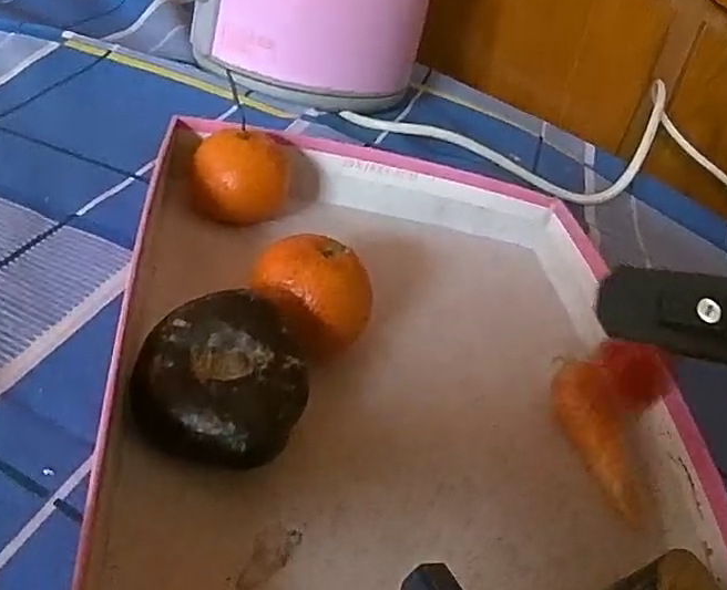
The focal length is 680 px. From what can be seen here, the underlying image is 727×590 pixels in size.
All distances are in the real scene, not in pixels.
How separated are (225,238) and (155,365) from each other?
10.4 cm

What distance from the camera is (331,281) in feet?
0.682

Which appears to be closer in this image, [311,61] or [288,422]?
[288,422]

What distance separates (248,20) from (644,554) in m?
0.335

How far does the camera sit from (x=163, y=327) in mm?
177

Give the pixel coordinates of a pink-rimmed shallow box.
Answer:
(140, 303)

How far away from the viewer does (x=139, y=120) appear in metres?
0.337

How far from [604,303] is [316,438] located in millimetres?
92

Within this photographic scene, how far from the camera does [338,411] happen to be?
20.9cm

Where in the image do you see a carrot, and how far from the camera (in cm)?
(596, 436), 22.2 cm

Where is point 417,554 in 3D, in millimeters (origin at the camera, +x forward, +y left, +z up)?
(176, -17, -69)

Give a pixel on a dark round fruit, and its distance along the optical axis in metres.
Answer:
(219, 381), 0.170 metres

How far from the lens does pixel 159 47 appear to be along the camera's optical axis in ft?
1.417

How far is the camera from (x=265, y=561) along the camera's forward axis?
0.159 meters

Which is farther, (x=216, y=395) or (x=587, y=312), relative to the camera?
(x=587, y=312)

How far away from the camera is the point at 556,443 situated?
231 millimetres

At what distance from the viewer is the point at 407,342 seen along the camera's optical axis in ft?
0.809

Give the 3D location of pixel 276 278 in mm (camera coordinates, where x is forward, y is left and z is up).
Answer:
(206, 26, 5)

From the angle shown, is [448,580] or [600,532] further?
[600,532]

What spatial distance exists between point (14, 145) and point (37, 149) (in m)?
0.012
